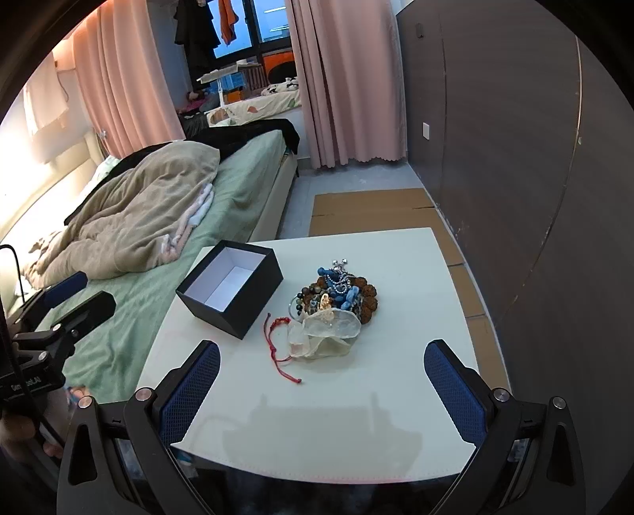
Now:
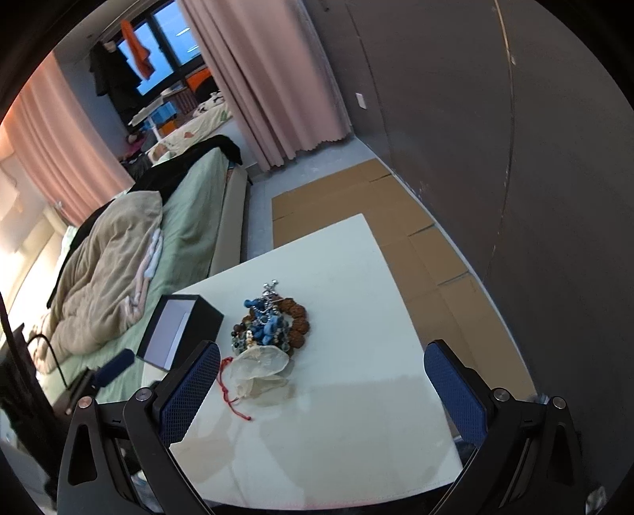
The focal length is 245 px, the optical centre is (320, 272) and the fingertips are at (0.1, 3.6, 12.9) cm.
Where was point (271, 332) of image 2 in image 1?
[352, 300]
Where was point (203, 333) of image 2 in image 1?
[260, 289]
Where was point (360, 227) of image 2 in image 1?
[427, 239]
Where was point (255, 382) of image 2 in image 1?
[323, 342]
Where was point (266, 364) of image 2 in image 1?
[338, 328]
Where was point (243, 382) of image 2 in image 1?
[308, 341]
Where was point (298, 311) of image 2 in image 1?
[371, 291]
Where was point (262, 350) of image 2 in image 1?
[336, 315]
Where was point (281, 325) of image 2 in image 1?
[357, 298]
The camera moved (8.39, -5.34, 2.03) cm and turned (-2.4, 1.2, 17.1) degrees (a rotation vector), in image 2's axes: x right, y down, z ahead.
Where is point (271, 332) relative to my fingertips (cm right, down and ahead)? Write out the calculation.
Match in image 1: (352, 300)
Lens distortion: small
With the camera's turn undone = (352, 300) rotated by (2.4, -1.2, -17.1) degrees = (352, 280)
Parallax in x = 352 − 271 = 81 px
Pixels from centre = 352 − 320 = 32 px
Depth = (focal length × move right − pixels from centre × move ahead) ÷ parallax = (245 × 8.39 − 32 × 2.03) ÷ 81 = (2055.55 − 64.96) ÷ 81 = 1990.59 ÷ 81 = 24.6 cm
Right of the camera ≈ -5.1 cm
Down from the camera ≈ 6.2 cm
From the fingertips = (right, down, depth) − fingertips = (-5.1, 6.2, 24.6) − (0.1, 3.6, 12.9) = (-5.2, 2.6, 11.7) cm
Between the fingers? no
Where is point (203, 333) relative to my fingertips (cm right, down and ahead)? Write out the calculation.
Match in image 1: (260, 289)
Lens distortion: too large to triangulate
Depth by eye ≈ 29.8 cm
Right of the camera ≈ -15.9 cm
Down from the camera ≈ 8.3 cm
From the fingertips = (right, down, depth) − fingertips = (-15.9, 8.3, 29.8) − (0.1, 3.6, 12.9) = (-16.0, 4.7, 16.9) cm
Between the fingers? no
